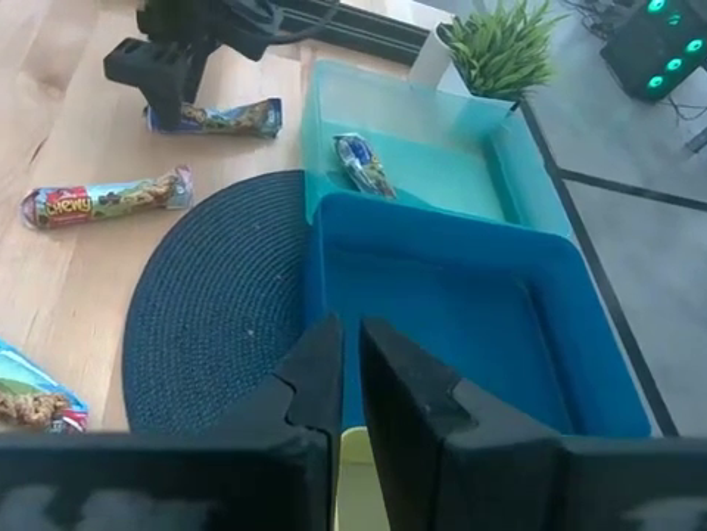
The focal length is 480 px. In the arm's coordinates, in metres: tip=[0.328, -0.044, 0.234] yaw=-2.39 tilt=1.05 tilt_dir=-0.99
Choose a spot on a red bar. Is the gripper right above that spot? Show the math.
Red bar: at (111, 199)
Going straight down, the gripper lands at: (202, 524)
Offset right in the picture ≈ -0.107 m
Offset up in the picture ≈ 0.222 m
Picture right, in the arm's axes = (cos(yaw), sin(yaw)) = (cos(-2.39), sin(-2.39)) = (-0.731, -0.683)
Picture up, in the arm's axes = (-sin(yaw), cos(yaw)) = (0.683, -0.731)
Move = offset right · picture right + offset up · picture up = -0.107 · (-0.731, -0.683) + 0.222 · (0.683, -0.731) = (0.230, -0.089) m
Goal = tip + move = (0.328, -0.044) + (0.230, -0.089) = (0.558, -0.133) m
Length of the move = √(0.230² + (-0.089)²) = 0.247 m
Lined up (within 0.02 m)? 0.247 ≥ 0.02, so no
